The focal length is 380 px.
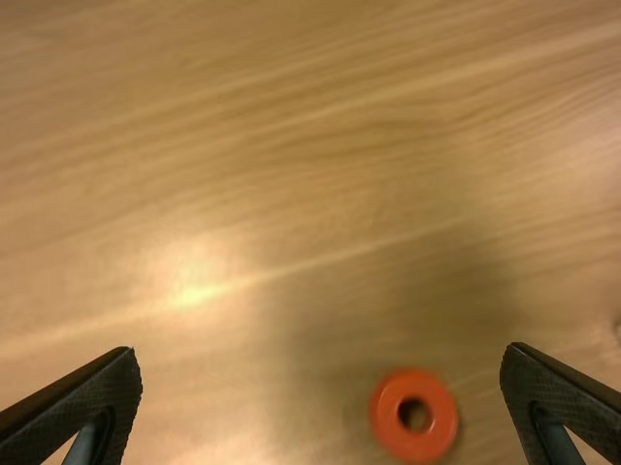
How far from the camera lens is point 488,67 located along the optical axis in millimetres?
281

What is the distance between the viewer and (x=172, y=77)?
293 mm

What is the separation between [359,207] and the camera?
244 millimetres

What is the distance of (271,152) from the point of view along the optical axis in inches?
10.34

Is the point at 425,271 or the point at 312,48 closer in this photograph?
the point at 425,271

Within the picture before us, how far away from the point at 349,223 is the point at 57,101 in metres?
0.245

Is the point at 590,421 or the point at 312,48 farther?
the point at 312,48

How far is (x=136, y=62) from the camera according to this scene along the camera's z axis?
30.1 cm

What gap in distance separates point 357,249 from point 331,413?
0.093 metres

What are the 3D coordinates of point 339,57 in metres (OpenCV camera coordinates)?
(0.020, -0.134, 0.292)

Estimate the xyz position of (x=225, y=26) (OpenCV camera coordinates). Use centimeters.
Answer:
(-7.3, -16.9, 31.1)

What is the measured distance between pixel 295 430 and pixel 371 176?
6.23 inches

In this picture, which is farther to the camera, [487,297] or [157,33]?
[157,33]

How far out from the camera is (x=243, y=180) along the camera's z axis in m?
0.256

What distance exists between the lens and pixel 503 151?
0.254 metres

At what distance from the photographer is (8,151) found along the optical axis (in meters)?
0.275

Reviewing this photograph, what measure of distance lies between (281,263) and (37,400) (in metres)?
0.172
